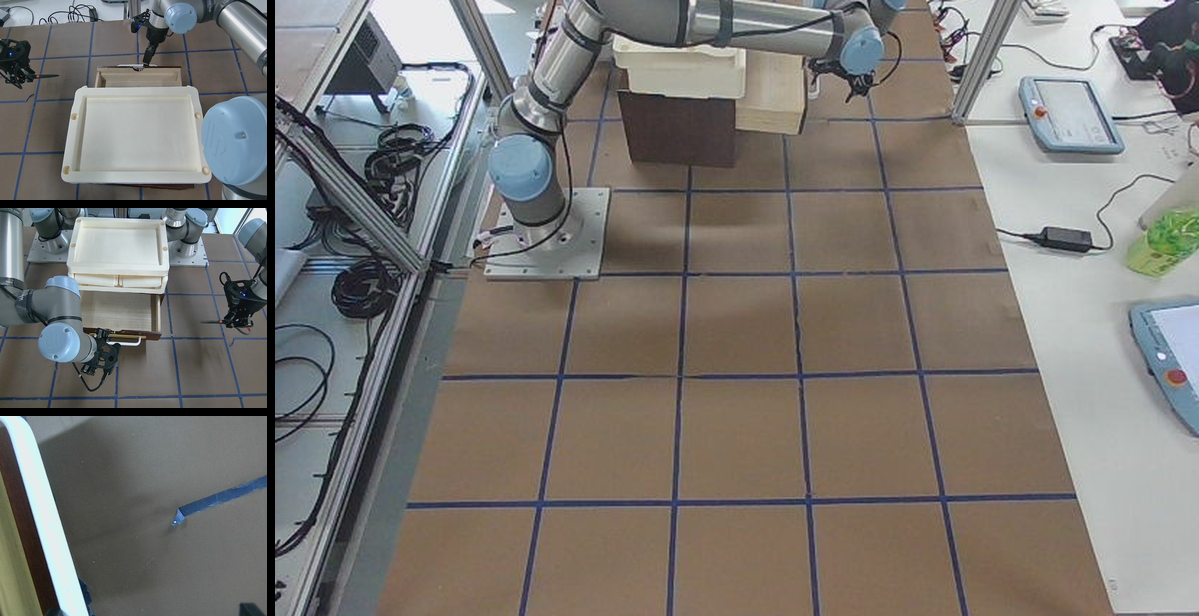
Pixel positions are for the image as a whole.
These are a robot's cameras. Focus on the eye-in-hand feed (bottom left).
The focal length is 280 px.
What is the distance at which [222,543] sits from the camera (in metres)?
0.25

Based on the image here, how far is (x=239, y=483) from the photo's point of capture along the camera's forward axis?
0.24 metres

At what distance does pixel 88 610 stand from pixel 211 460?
0.19 metres

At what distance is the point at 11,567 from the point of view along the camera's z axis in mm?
156

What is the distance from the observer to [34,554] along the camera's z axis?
6.96 inches

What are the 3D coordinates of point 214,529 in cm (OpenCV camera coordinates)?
(7.2, 1.2, 25.3)

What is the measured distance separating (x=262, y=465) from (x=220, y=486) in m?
0.04

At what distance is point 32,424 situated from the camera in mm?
301

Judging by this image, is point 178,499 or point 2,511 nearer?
point 2,511

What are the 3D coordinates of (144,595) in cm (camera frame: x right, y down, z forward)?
(1.1, 7.7, 27.4)

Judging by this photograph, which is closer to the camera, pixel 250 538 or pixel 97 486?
pixel 250 538

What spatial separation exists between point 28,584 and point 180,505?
151 mm

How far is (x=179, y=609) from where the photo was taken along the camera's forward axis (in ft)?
0.87

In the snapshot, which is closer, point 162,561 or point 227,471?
point 227,471

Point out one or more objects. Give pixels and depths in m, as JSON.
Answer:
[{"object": "white bar handle", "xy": [37, 516], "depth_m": 0.140}]

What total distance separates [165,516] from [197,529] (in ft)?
0.10

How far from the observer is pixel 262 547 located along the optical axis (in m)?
0.24

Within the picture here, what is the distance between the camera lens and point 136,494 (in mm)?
272
